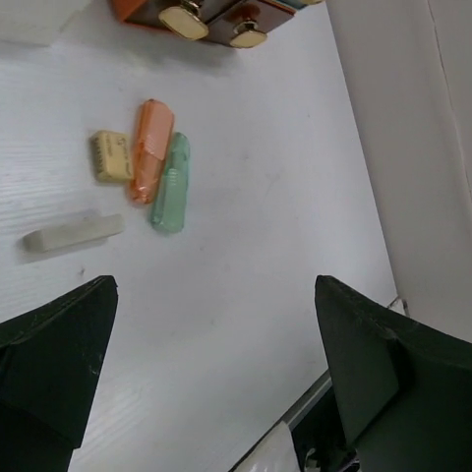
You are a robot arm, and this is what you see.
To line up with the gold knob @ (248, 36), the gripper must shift right.
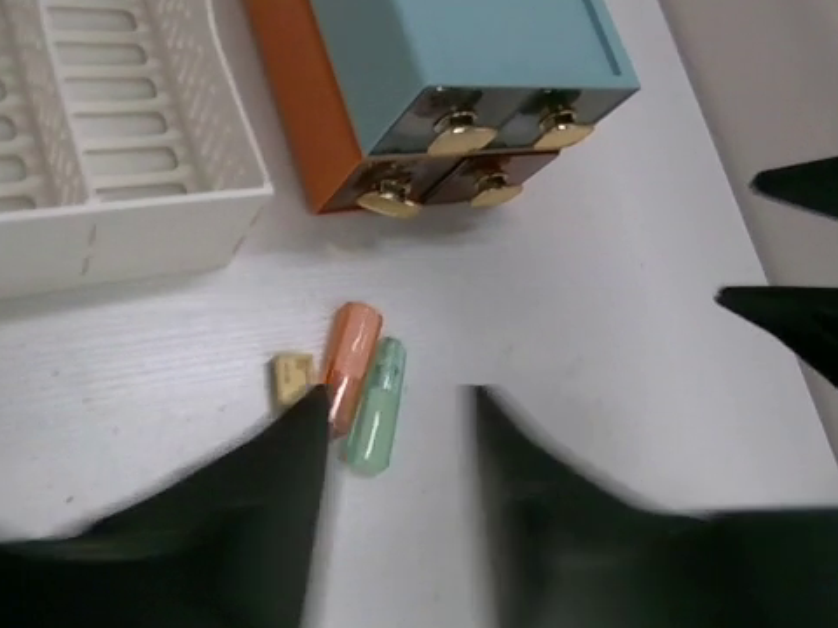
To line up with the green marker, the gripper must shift left.
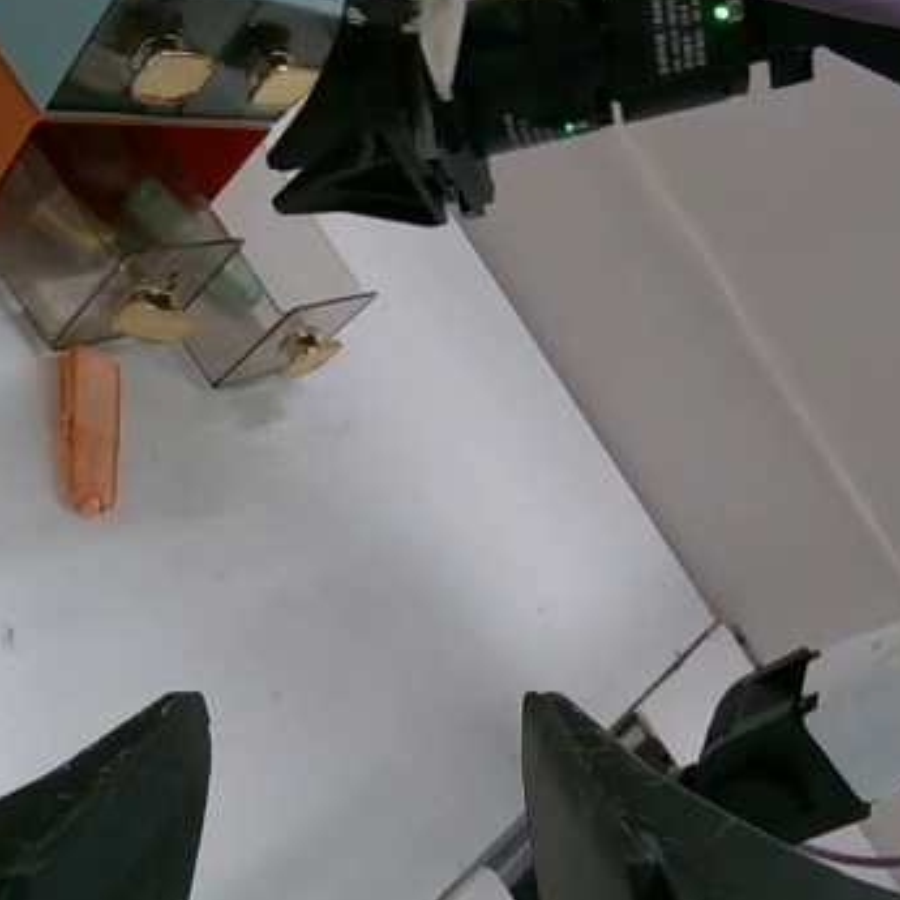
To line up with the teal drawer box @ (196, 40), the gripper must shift left.
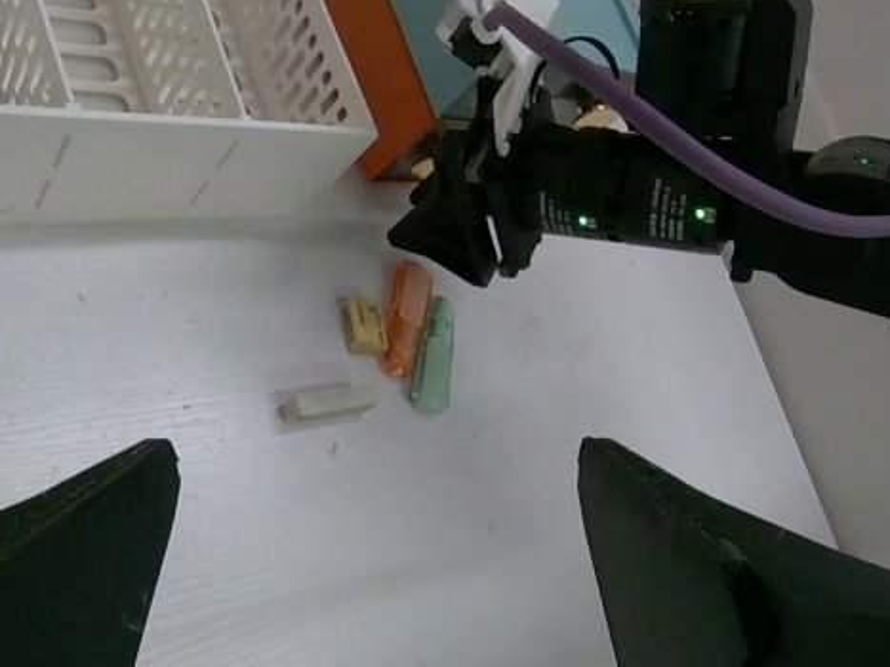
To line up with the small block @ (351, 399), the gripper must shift left.
